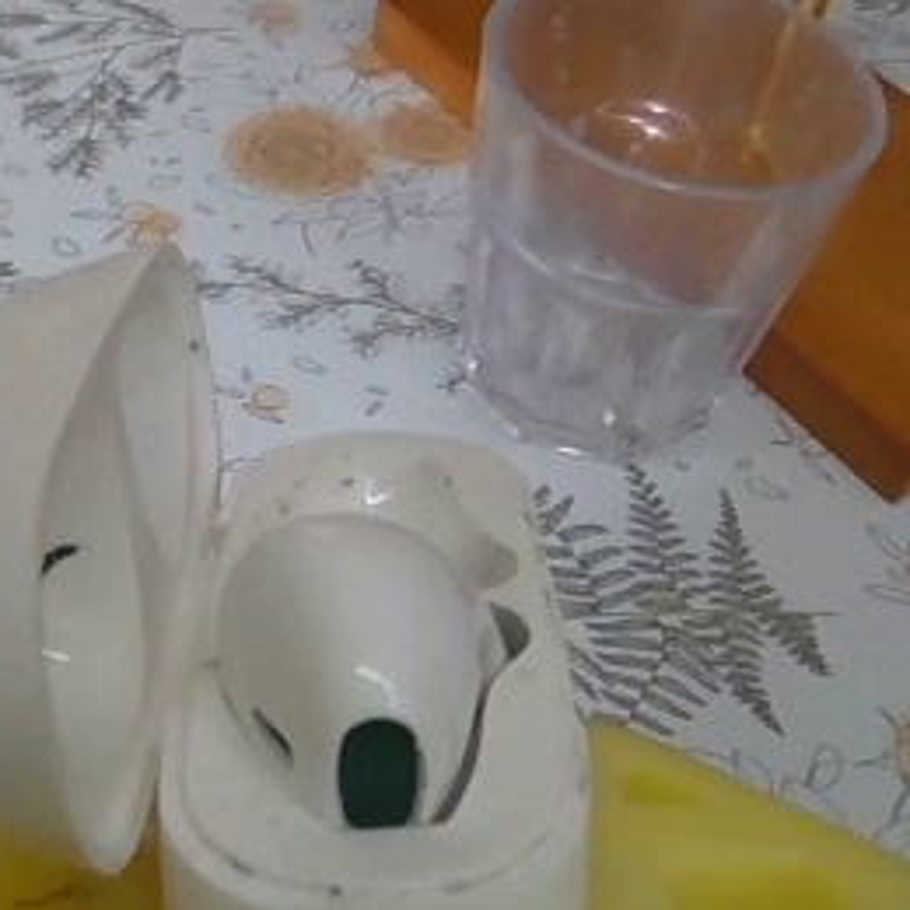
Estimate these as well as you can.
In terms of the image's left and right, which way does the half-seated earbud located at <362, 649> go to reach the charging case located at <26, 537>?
left
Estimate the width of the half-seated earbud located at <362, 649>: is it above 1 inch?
no
